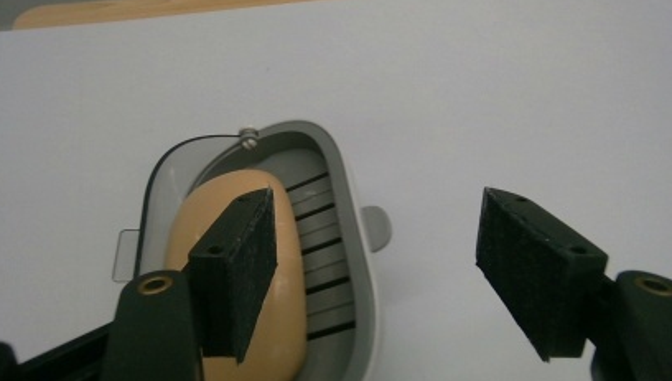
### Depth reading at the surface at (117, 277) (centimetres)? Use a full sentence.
From the look of it, the surface at (117, 277) is 17.6 cm from the camera.

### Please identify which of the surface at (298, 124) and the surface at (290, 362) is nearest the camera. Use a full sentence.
Measured from the camera, the closer of the surface at (298, 124) and the surface at (290, 362) is the surface at (290, 362).

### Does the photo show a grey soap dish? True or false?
True

